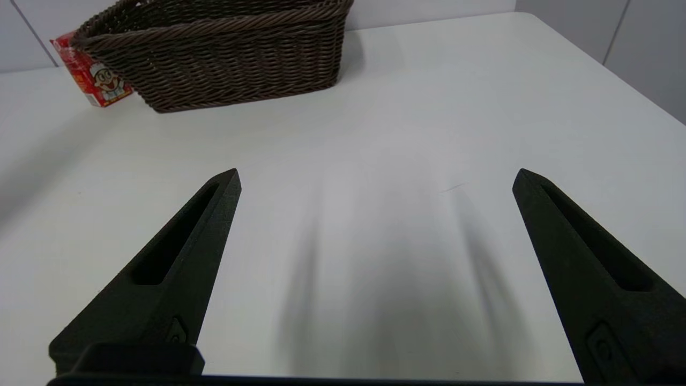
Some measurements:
The real-world distance between the milk at (95, 80) and the basket at (214, 59) is approximately 18.6 centimetres.
The real-world distance between point (303, 58) and point (430, 229) is approximately 23.9 centimetres.
The real-world distance between point (502, 186) and point (250, 362) is approximately 21.0 centimetres.
The real-world distance between point (367, 355) and point (460, 210) is approximately 12.1 centimetres.
The milk at (95, 80) has a depth from the camera of 42.8 centimetres.
Between the basket at (214, 59) and point (430, 229), the one more in the foreground is point (430, 229).
